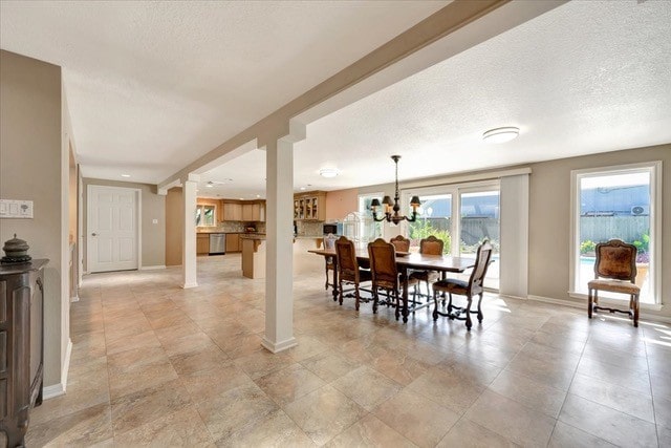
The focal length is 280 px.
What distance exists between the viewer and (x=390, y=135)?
10.9 ft

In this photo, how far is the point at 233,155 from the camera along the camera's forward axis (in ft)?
11.8

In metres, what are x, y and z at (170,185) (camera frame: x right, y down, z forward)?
(-3.72, -0.87, 6.23)

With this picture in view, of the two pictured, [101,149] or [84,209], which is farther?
[84,209]

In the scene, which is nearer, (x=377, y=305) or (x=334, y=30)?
(x=334, y=30)

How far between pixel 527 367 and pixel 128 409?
2967mm

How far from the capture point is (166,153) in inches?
166

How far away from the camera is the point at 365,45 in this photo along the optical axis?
64.7 inches

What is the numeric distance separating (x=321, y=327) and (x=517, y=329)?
224 cm

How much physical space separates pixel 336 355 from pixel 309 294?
2288mm

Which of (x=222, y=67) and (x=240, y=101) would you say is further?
(x=240, y=101)

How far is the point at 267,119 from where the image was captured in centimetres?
271

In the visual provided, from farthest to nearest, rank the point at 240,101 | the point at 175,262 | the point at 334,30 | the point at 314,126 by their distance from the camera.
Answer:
the point at 175,262, the point at 314,126, the point at 240,101, the point at 334,30

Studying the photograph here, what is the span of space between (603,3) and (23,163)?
3.39 metres

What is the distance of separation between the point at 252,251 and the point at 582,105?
18.1 feet

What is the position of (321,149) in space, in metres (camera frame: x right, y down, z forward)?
(-0.20, -1.06, 3.93)

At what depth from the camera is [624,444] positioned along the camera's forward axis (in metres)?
1.50

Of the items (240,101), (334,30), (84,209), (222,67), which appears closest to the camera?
(334,30)

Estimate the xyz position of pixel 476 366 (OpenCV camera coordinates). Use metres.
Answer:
(1.18, 1.20, 2.32)

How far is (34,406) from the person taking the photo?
67.4 inches

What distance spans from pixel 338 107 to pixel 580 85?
1.82m

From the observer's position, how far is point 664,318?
11.4 feet

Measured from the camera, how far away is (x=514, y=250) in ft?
15.5
